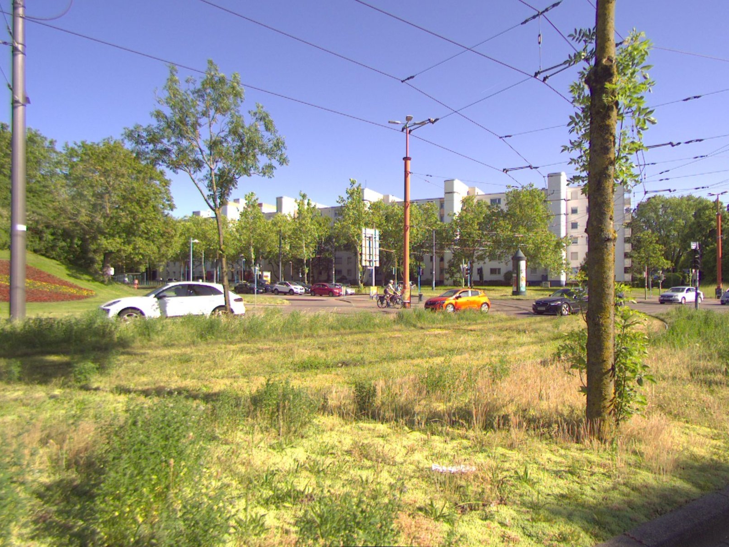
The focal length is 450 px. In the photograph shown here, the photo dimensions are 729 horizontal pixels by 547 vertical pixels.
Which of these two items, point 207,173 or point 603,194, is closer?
point 603,194

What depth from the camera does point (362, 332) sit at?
1133 cm

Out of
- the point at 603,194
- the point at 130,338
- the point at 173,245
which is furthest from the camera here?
the point at 173,245

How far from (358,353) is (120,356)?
3.93m

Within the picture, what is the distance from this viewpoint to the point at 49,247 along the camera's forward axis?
3756 centimetres

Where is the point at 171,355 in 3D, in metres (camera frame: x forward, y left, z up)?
(7.51, 3.18, -1.30)

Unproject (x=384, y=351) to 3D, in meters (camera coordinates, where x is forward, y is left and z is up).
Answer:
(8.27, -0.37, -1.38)

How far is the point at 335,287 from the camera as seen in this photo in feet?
166

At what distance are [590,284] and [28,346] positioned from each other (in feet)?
30.4

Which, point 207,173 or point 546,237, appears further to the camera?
point 546,237

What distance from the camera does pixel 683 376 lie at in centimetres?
585

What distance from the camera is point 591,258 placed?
358 centimetres

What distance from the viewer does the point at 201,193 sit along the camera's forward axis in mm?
14212

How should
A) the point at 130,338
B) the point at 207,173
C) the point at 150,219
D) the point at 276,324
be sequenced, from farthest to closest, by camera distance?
the point at 150,219, the point at 207,173, the point at 276,324, the point at 130,338

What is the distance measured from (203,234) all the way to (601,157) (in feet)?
251

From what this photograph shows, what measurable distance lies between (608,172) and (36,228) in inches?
1752

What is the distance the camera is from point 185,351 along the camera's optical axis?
8156 mm

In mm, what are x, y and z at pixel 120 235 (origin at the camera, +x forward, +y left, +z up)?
(35716, 18975, 2835)

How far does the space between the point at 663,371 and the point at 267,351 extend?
6398mm

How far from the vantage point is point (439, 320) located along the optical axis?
50.3 ft

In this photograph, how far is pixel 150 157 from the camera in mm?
14954

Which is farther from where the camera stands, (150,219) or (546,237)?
(546,237)

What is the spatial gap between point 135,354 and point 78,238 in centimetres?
3779
